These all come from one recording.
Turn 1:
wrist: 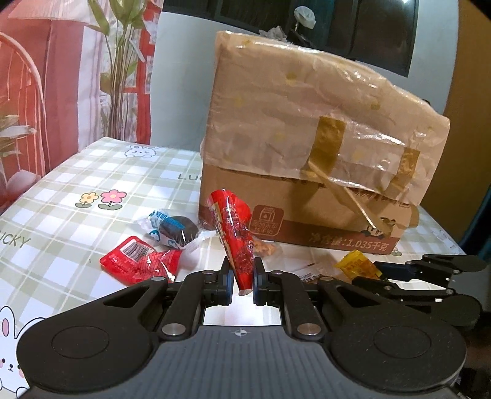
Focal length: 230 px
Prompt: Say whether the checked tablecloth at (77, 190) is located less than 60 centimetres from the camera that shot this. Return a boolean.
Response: true

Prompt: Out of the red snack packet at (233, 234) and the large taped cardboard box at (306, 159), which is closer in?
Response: the red snack packet

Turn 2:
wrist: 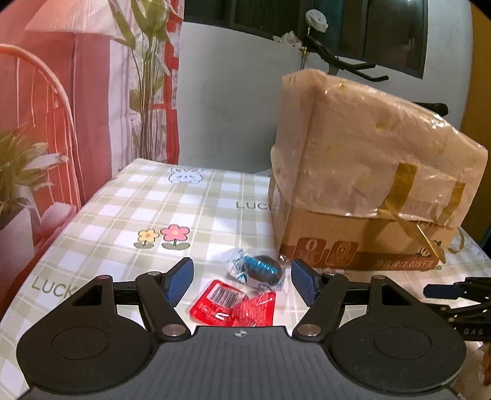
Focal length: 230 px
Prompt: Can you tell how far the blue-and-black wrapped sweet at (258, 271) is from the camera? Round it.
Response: 23 centimetres

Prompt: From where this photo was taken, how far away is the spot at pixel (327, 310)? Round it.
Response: 7 centimetres

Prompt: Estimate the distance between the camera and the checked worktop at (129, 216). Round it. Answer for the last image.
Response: 33 centimetres

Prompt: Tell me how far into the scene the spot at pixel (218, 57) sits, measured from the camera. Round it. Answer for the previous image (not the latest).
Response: 18 centimetres

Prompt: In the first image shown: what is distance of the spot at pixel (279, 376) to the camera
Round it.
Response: 4 centimetres

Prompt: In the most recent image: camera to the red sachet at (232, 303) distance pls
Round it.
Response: 23 centimetres

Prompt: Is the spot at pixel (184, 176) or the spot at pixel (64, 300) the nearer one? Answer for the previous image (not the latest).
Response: the spot at pixel (64, 300)

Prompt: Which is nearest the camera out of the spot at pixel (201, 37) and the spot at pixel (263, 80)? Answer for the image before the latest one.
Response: the spot at pixel (263, 80)

